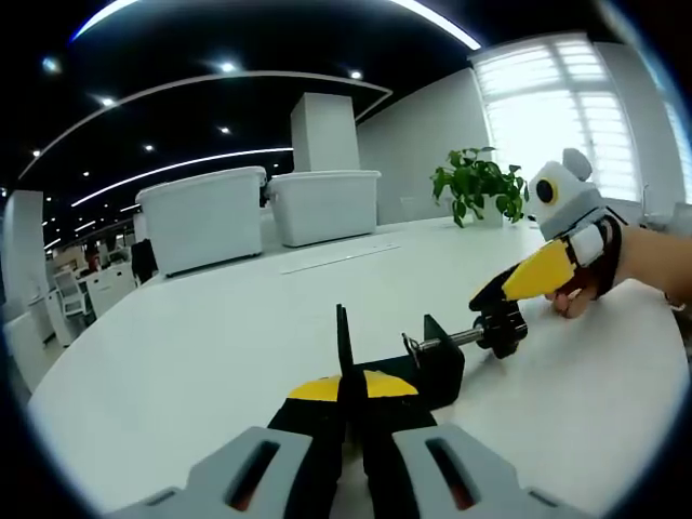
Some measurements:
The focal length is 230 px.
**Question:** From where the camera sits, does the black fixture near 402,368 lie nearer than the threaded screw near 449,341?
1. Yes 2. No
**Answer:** 2. No

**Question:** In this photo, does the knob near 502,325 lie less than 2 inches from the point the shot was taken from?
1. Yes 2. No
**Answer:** 2. No

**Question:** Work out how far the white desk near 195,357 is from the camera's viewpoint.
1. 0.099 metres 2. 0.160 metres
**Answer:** 2. 0.160 metres

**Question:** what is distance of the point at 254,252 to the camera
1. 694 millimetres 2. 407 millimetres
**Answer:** 1. 694 millimetres

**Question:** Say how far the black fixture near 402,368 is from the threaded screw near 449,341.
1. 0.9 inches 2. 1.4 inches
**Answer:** 2. 1.4 inches

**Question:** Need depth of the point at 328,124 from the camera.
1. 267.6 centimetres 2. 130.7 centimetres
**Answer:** 1. 267.6 centimetres

